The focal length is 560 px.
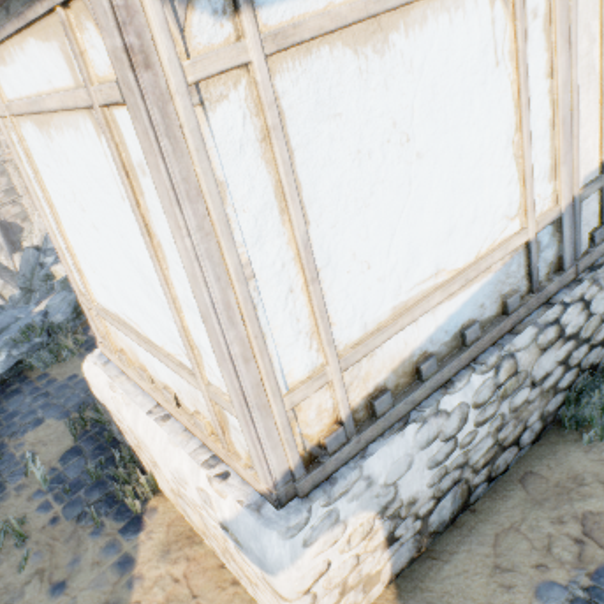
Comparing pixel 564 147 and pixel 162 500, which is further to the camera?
pixel 162 500

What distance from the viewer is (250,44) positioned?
248cm

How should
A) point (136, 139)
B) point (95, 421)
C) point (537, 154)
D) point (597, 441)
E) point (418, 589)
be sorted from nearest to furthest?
point (136, 139)
point (418, 589)
point (537, 154)
point (597, 441)
point (95, 421)

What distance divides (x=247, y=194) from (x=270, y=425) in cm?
130

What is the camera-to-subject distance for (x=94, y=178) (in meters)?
3.29

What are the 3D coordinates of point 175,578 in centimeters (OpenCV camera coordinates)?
(-99, 212, 429)

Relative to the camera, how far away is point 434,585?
154 inches

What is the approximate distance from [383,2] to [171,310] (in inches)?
78.0

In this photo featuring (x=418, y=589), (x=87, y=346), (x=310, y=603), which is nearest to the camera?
(x=310, y=603)

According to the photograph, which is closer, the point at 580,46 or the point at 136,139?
the point at 136,139

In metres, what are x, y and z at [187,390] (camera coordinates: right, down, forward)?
(-0.82, 0.61, 3.88)

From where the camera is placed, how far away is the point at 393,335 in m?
3.62

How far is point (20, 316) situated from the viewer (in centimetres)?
901

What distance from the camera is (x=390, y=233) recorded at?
3418 millimetres

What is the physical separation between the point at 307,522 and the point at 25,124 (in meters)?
3.37

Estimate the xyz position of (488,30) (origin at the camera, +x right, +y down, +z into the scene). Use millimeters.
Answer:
(1100, -1640, 3537)

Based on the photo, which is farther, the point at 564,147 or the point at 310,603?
the point at 564,147

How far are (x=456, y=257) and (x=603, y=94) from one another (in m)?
1.85

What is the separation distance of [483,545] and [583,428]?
4.58 ft

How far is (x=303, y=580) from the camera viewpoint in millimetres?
3356

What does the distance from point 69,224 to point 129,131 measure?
80.6 inches

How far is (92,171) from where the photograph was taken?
3252 millimetres

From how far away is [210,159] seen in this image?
2517 mm
